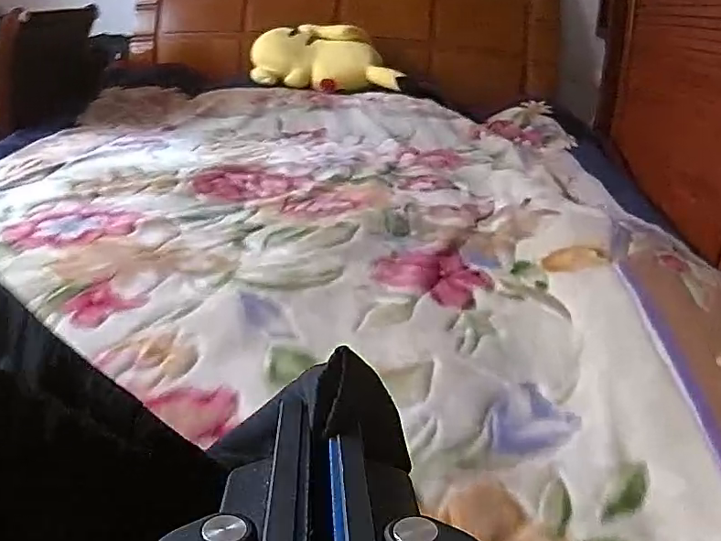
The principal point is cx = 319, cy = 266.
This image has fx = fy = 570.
- Locate the yellow plush toy in 3D relative to the camera. Output x, y, z in mm, where the axes are x right, y up, z backward.
= (-35, 603, -1496)
